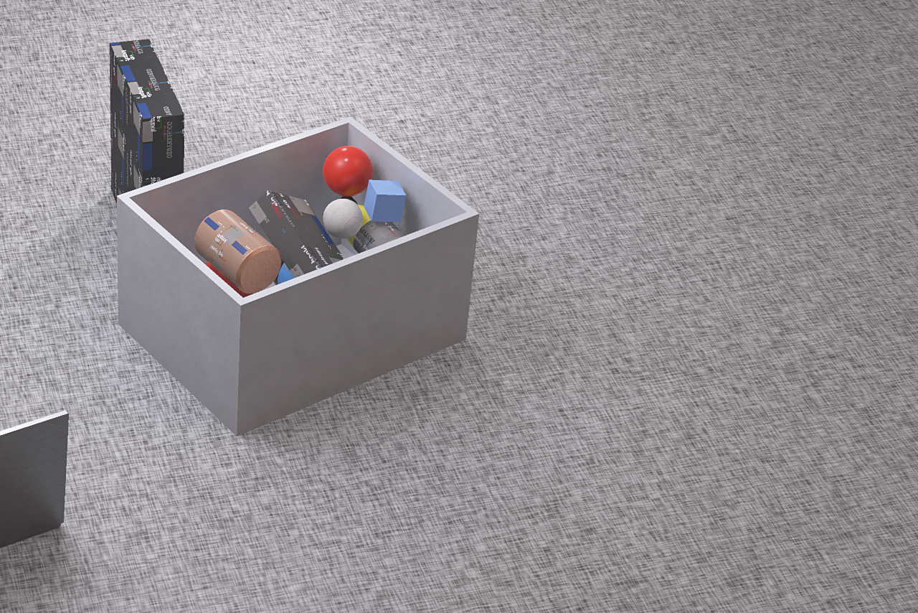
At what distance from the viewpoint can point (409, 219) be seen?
124.38 inches

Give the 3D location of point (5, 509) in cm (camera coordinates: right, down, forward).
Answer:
(-55.9, 25.1, 269.2)

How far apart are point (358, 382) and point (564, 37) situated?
1091mm

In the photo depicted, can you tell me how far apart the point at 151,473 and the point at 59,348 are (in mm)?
299

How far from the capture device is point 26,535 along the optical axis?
2.750 metres

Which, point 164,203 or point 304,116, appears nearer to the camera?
point 164,203

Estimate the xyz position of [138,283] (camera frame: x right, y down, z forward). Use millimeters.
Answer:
(-445, -31, 3034)

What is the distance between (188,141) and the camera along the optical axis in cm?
353.5

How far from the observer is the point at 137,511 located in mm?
2813

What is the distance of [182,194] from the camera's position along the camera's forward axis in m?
3.061

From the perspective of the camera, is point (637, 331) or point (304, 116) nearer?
point (637, 331)

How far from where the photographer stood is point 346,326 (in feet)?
9.771

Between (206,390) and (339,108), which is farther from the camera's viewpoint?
(339,108)

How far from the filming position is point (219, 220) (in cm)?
296.4

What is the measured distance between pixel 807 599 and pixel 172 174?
1091 millimetres

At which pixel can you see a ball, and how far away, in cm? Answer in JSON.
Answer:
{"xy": [343, 218], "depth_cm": 307.8}

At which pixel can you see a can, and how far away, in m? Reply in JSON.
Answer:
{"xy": [237, 251], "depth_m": 2.922}

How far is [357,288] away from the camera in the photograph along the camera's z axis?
295.3 cm

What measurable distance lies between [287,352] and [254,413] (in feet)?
0.319
